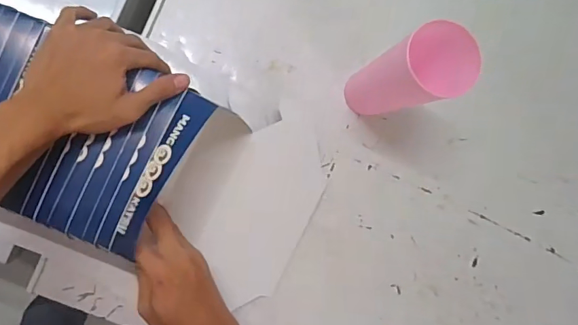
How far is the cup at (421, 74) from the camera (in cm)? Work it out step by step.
Edge pixels: (343, 90), (481, 57)
Physical size: about 15.9 cm
Size in pixels = sqrt((481 - 343)^2 + (90 - 57)^2) = 142 px
Focal length: about 430 px
Depth = focal length * physical size / size in pixels = 430 * 15.9 / 142 = 48.1 cm
